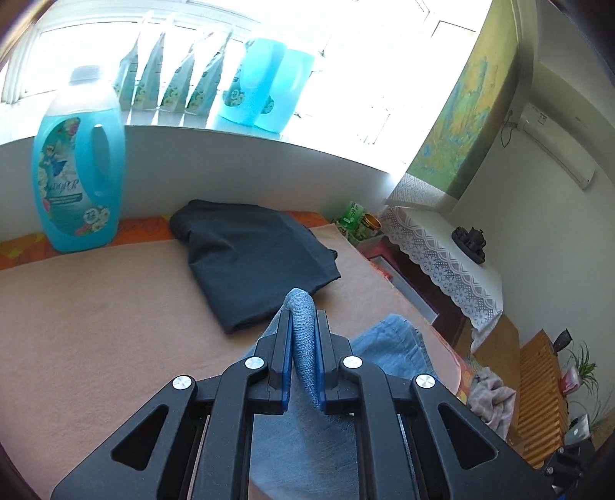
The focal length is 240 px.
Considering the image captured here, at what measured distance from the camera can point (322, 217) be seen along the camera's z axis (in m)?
0.708

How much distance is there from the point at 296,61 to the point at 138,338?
0.584 m

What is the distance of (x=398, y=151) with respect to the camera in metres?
0.785

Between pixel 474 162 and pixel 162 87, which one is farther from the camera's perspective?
pixel 474 162

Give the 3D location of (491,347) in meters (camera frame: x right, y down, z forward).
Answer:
(1.140, 0.577, 1.015)

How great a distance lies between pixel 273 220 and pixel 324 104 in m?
1.239

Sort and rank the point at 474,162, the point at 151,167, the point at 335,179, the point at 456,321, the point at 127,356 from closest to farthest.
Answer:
the point at 127,356 → the point at 151,167 → the point at 335,179 → the point at 456,321 → the point at 474,162

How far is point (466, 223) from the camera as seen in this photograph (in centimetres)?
171.7

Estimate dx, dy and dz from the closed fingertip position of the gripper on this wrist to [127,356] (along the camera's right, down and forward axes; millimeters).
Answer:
(-198, 81, 59)

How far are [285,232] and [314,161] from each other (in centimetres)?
23.1

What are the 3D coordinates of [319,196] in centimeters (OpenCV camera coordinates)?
(4.4, -16.3, 66.4)

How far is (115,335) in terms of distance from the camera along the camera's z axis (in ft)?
0.648

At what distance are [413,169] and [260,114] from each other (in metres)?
0.634

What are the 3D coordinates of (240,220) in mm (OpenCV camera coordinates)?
(-121, -62, 435)

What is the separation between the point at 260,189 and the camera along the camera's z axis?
517 millimetres

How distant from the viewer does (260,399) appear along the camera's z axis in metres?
0.063

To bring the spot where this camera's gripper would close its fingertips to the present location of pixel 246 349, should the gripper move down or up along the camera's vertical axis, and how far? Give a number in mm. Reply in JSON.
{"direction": "down", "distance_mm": 86}

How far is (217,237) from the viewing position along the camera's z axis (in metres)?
0.362

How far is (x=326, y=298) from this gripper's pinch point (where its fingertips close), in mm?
295

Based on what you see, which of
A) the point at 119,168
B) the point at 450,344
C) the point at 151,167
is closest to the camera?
the point at 119,168

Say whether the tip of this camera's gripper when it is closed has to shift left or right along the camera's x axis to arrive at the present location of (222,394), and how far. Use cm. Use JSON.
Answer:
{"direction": "left", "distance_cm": 2.5}

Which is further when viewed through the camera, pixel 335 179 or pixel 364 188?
pixel 364 188

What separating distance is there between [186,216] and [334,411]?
39.1cm

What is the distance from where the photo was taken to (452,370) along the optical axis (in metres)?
0.389

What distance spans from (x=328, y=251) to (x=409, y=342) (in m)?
0.221

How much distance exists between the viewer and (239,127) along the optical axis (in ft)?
1.428

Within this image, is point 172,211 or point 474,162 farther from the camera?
point 474,162
